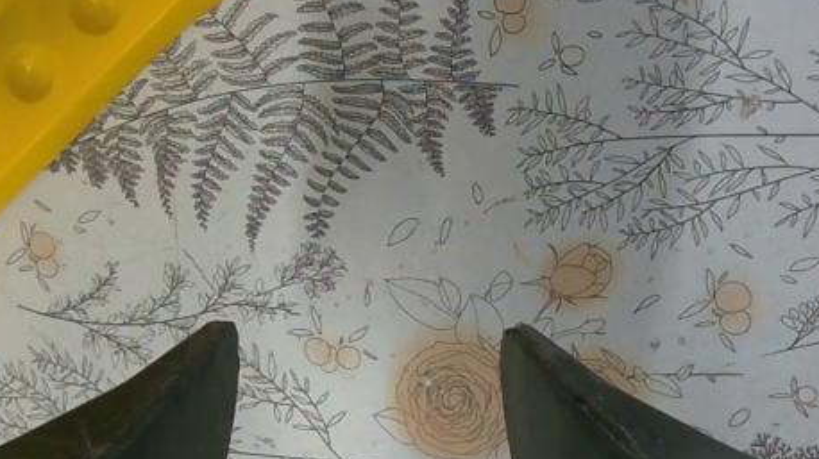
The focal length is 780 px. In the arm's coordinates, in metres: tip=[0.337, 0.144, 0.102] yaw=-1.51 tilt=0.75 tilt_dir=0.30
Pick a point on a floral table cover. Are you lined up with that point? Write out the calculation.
Floral table cover: at (751, 170)
Where the gripper would land, going straight down: (437, 259)
Gap right in the picture ≈ 0.091 m
Gap up in the picture ≈ 0.029 m
Picture right, in the arm's axes = (cos(yaw), sin(yaw)) = (cos(-1.51), sin(-1.51)) = (0.061, -0.998)
Picture up, in the arm's axes = (-sin(yaw), cos(yaw)) = (0.998, 0.061)
Move = gap right · picture right + gap up · picture up = 0.091 · (0.061, -0.998) + 0.029 · (0.998, 0.061) = (0.034, -0.089) m
Target = tip + move = (0.337, 0.144) + (0.034, -0.089) = (0.371, 0.055) m
Length of the move = √(0.034² + (-0.089)²) = 0.095 m
Lined up (within 0.02 m)? 0.095 ≥ 0.02, so no
